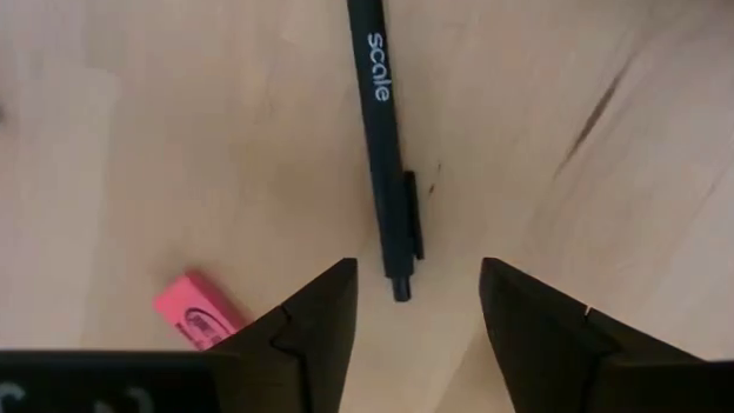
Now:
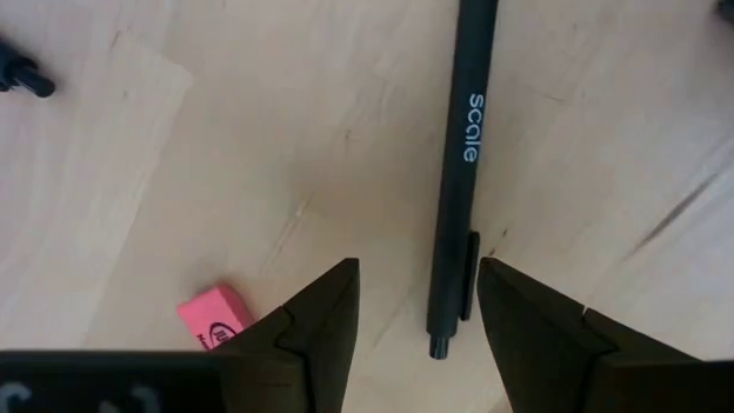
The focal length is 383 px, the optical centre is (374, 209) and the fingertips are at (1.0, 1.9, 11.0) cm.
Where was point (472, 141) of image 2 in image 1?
[381, 81]
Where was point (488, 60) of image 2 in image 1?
out of view
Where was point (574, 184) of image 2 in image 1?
[493, 105]
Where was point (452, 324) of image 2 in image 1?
[408, 263]
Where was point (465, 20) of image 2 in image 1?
out of view
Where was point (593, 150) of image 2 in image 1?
[503, 67]
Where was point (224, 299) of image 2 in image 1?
[195, 287]
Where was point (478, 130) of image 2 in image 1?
[384, 69]
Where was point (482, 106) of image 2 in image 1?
[384, 45]
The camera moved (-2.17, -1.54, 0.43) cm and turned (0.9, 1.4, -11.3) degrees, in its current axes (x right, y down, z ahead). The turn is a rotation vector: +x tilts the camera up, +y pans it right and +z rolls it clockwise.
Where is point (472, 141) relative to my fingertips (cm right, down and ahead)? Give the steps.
Same point in image 1: (381, 81)
Lens distortion: small
Corrected for the turn = (381, 81) rotated by (-0.9, -1.4, 11.3) degrees = (396, 91)
Parallax in x = 396 - 472 = -76 px
Pixels from centre = 396 - 374 = 22 px
Depth = (focal length · move right - pixels from centre · move ahead) / parallax = (383 · (-2.17) - 22 · 0.43) / (-76) = (-831.11 - 9.46) / (-76) = -840.57 / (-76) = 11.1 cm
Right of the camera = (x - centre x) · depth / focal length = (472 - 374) · 11.1 / 383 = 2.8 cm
Down from the camera = (y - centre y) · depth / focal length = (141 - 209) · 11.1 / 383 = -2.0 cm
From the fingertips = (right, down, depth) - fingertips = (2.8, -2.0, 11.1) - (1.0, 1.9, 11.0) = (1.8, -3.9, 0.1) cm
Between the fingers? no
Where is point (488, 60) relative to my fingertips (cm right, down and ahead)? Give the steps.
Same point in image 1: out of view, so can't triangulate
Depth by eye ≈ 10.5 cm
Right of the camera = (x - centre x) · depth / focal length = (488 - 374) · 10.5 / 383 = 3.1 cm
Down from the camera = (y - centre y) · depth / focal length = (60 - 209) · 10.5 / 383 = -4.1 cm
From the fingertips = (right, down, depth) - fingertips = (3.1, -4.1, 10.5) - (1.0, 1.9, 11.0) = (2.1, -6.0, -0.5) cm
Between the fingers? no
